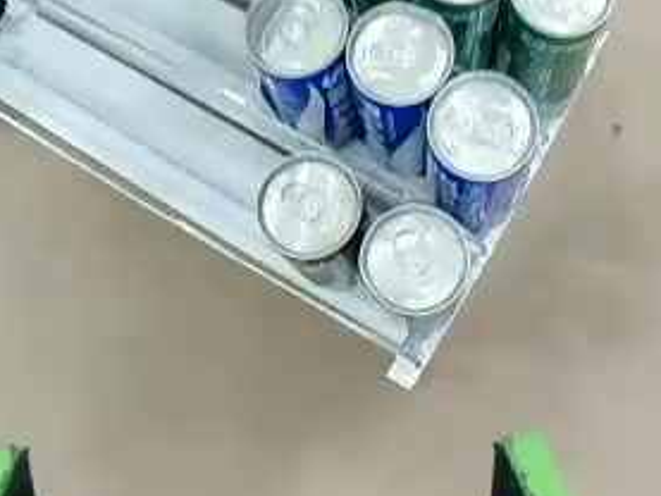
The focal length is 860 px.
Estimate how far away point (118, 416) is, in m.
0.53
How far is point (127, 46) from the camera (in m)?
0.58
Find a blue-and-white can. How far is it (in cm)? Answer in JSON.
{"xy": [297, 22], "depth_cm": 41.6}
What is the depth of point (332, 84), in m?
0.42
